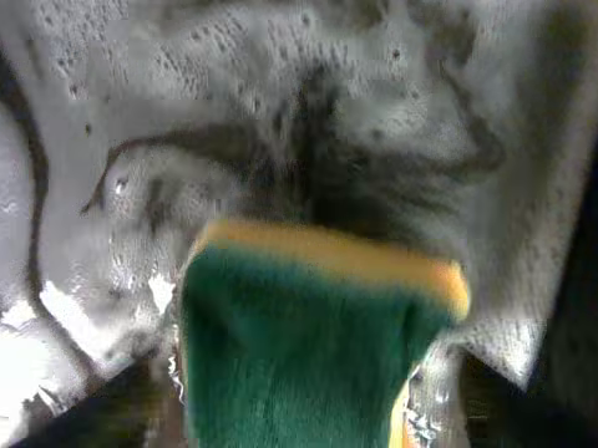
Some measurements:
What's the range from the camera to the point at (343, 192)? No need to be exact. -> ~10 cm
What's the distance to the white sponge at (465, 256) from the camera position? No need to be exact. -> not found
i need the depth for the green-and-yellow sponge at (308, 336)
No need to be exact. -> ~8 cm
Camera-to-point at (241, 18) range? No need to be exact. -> ~10 cm
